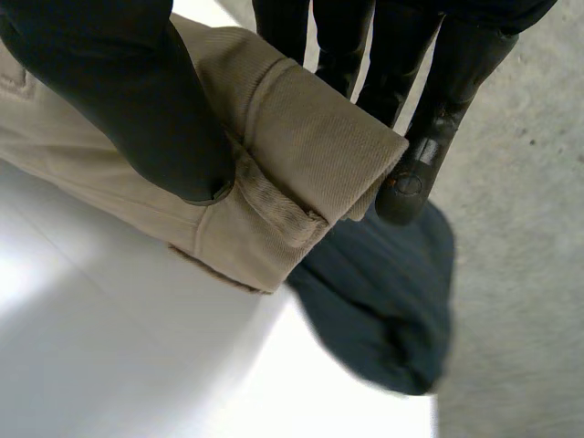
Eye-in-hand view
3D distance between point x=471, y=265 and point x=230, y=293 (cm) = 58.3
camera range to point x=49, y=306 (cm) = 16.8
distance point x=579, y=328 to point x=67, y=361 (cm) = 82.3
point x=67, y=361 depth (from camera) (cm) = 16.0
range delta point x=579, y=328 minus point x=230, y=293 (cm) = 41.3
